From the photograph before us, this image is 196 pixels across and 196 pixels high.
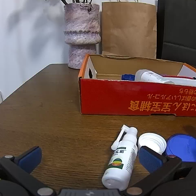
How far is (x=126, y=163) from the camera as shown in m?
0.15

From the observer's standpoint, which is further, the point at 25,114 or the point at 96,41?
the point at 96,41

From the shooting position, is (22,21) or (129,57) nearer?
(129,57)

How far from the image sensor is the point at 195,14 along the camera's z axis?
1.339 feet

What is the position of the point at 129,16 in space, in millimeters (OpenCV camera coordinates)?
(117, -297, 492)

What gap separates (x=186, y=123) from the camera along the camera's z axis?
0.26 metres

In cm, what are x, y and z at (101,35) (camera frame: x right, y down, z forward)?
(1.4, -24.6, 56.3)

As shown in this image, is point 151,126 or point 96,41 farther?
point 96,41

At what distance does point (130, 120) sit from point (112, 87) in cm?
6.9

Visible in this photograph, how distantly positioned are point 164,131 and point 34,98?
287 mm

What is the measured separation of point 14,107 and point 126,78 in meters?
0.30

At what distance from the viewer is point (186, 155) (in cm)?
17.1

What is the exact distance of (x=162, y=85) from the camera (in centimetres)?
24.9

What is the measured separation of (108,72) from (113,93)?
23.0 centimetres

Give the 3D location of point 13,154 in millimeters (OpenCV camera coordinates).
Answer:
(-121, 79, 182)

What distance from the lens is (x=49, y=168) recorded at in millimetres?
169

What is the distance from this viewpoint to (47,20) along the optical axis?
0.57 metres

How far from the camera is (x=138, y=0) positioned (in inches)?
19.97

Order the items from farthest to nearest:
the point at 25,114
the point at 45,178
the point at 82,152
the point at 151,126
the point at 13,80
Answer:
the point at 13,80 → the point at 25,114 → the point at 151,126 → the point at 82,152 → the point at 45,178

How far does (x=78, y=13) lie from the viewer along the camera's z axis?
440 mm

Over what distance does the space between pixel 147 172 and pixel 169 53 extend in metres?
0.45

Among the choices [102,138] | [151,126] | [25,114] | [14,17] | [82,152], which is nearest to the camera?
[82,152]

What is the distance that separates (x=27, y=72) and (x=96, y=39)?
39.8 centimetres
